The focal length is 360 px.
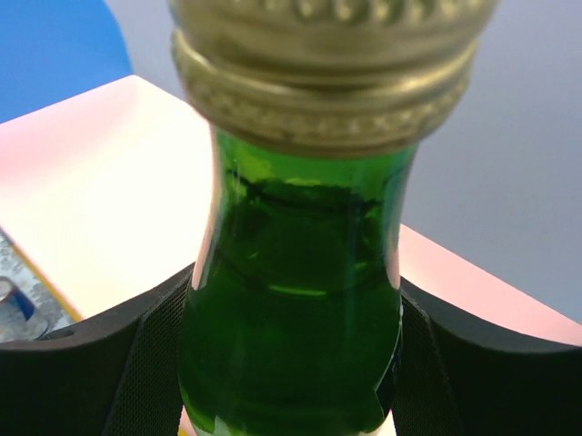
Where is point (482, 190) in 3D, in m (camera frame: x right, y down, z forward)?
(0.134, -0.022, 0.249)

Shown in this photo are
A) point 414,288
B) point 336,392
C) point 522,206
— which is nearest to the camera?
point 336,392

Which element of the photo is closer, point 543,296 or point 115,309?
point 115,309

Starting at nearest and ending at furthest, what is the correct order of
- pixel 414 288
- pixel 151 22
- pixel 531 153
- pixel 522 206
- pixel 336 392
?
1. pixel 336 392
2. pixel 414 288
3. pixel 531 153
4. pixel 522 206
5. pixel 151 22

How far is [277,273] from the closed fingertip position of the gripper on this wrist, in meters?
0.076

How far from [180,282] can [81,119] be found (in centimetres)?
30.5

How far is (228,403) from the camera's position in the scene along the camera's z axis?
7.7 centimetres

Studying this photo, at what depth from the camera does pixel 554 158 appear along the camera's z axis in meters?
0.217

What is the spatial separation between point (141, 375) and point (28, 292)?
62.8 centimetres

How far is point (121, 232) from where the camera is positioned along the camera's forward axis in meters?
0.254

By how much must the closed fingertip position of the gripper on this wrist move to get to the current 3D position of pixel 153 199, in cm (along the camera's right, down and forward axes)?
(-10.6, -3.7, 12.9)

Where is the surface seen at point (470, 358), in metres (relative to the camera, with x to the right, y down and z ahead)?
(0.033, 0.025, 0.065)

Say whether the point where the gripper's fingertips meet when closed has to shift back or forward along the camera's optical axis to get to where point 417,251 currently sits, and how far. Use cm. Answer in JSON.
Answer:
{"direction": "forward", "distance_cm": 11.8}

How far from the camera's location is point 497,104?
21.7cm

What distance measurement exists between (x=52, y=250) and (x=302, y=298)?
0.764 feet

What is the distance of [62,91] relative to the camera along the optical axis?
0.356 metres

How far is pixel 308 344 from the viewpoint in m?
0.072

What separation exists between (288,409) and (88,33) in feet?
1.342

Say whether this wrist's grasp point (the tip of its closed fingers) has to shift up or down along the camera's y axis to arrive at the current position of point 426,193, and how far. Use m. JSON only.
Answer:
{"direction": "up", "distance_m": 0.041}

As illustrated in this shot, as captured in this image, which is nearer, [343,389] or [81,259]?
[343,389]

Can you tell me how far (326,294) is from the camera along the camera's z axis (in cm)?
7.3

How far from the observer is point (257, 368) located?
2.91 inches

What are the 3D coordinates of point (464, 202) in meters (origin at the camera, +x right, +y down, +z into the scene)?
(0.126, -0.015, 0.259)

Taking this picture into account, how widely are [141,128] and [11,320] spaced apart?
41.5 centimetres

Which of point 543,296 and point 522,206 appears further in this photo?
point 543,296

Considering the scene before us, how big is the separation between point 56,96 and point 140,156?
0.132m

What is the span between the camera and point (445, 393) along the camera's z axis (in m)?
0.076
